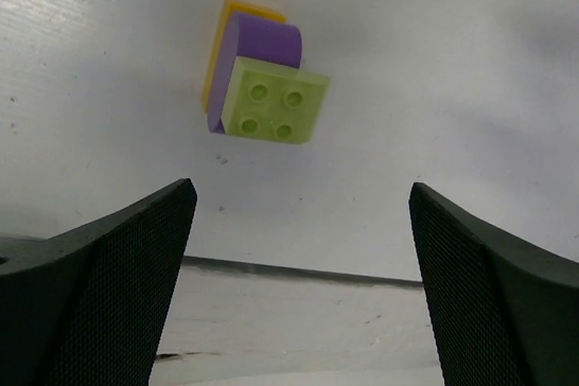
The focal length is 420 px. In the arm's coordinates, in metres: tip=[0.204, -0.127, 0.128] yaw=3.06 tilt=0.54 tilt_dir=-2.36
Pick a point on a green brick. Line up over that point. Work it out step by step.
Green brick: pixel (274, 100)
Going straight down, the gripper lands at: (268, 132)
Offset right in the image: about 0.005 m
Offset up in the image: about 0.014 m
Image right, in the arm's axes = (cos(yaw), sin(yaw)) = (cos(3.06), sin(3.06)) = (-0.997, 0.082)
Image up, in the arm's axes = (-sin(yaw), cos(yaw)) = (-0.082, -0.997)
Move = offset right * image right + offset up * image up = 0.005 * (-0.997, 0.082) + 0.014 * (-0.082, -0.997) = (-0.006, -0.014) m
Goal = tip + move = (0.204, -0.127) + (-0.006, -0.014) = (0.198, -0.141) m
Distance to move = sqrt((-0.006)^2 + (-0.014)^2) = 0.015 m
Lined up to begin with (within 0.02 m)? 0.015 < 0.02, so yes
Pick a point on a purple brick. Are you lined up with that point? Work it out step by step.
Purple brick: pixel (252, 36)
Going straight down, the gripper lands at: (268, 132)
Offset right in the image: about 0.001 m
Offset up in the image: about 0.038 m
Image right, in the arm's axes = (cos(yaw), sin(yaw)) = (cos(3.06), sin(3.06)) = (-0.997, 0.082)
Image up, in the arm's axes = (-sin(yaw), cos(yaw)) = (-0.082, -0.997)
Move = offset right * image right + offset up * image up = 0.001 * (-0.997, 0.082) + 0.038 * (-0.082, -0.997) = (-0.004, -0.038) m
Goal = tip + move = (0.204, -0.127) + (-0.004, -0.038) = (0.200, -0.165) m
Distance to move = sqrt((-0.004)^2 + (-0.038)^2) = 0.038 m
Lined up (within 0.02 m)? 0.038 >= 0.02, so no
